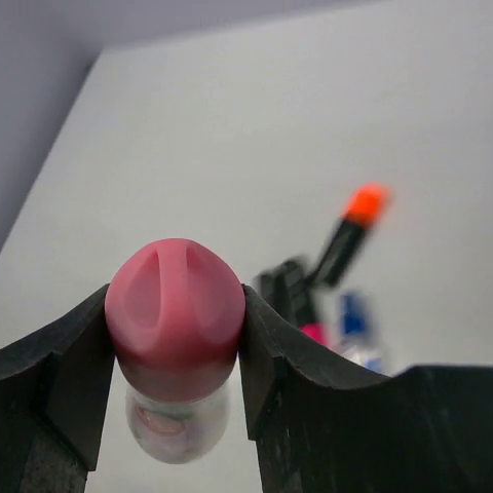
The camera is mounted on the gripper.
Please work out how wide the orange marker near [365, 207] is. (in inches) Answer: Best guess: 1.0 inches.
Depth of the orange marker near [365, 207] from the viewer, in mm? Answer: Roughly 377 millimetres.
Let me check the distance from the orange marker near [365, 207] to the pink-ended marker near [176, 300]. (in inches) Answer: I'd say 12.4 inches.
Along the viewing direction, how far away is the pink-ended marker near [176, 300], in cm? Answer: Its depth is about 11.5 centimetres.
